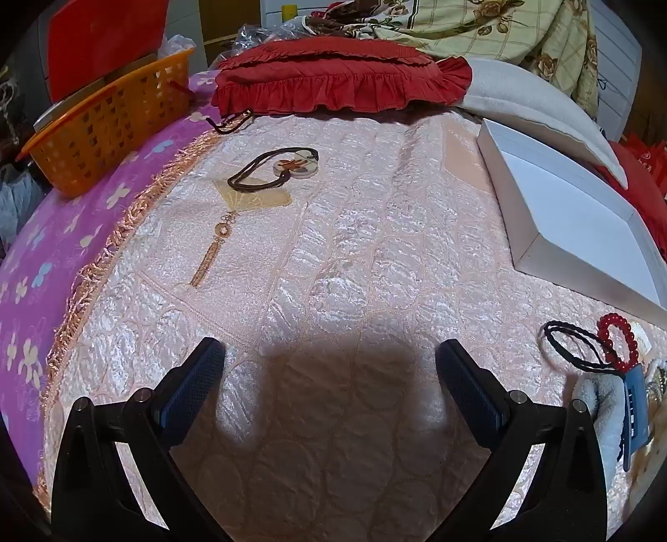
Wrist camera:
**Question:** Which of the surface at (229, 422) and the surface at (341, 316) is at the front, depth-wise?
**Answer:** the surface at (229, 422)

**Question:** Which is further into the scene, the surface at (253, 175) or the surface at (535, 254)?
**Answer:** the surface at (253, 175)

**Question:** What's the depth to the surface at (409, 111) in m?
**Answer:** 0.260 m

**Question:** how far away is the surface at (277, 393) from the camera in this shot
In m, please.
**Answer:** 0.100 m

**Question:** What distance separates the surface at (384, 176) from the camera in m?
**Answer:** 0.187 m

